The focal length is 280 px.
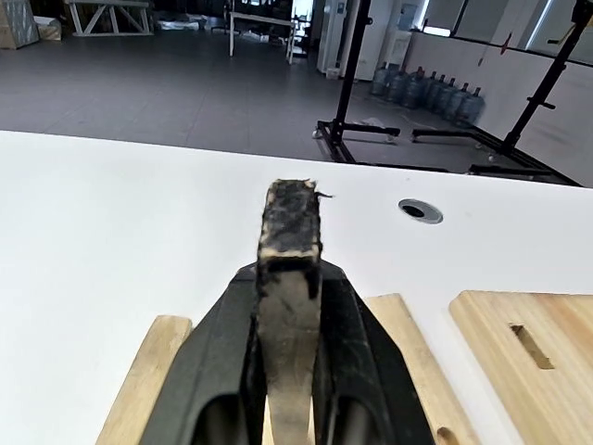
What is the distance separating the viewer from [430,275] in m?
0.282

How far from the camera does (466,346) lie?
0.225 meters

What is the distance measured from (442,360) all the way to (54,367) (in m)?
0.264

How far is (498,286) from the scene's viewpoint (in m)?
0.283

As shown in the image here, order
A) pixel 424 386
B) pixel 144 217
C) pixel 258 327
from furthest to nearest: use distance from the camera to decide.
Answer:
1. pixel 144 217
2. pixel 424 386
3. pixel 258 327

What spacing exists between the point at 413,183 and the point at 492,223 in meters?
0.121

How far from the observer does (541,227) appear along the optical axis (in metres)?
0.384

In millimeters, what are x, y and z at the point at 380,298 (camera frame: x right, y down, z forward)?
(66, 44, 223)

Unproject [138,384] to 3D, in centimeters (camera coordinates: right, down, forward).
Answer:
(-8.9, 8.0, 15.9)

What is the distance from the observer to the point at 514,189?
1.540ft

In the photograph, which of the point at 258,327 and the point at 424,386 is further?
the point at 424,386

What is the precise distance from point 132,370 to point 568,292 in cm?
39.9

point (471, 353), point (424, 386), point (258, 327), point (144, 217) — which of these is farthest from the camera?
point (144, 217)

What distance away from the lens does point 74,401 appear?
16.2 centimetres

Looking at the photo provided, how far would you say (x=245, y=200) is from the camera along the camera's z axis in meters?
0.341

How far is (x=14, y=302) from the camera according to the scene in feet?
0.666

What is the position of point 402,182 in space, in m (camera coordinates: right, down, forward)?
(0.164, -0.094, 0.437)

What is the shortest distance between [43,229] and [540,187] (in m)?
0.706

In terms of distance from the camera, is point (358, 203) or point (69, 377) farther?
point (358, 203)

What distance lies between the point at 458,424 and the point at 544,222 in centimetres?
37.8

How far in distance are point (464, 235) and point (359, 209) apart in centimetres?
13.1

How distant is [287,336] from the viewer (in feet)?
0.207
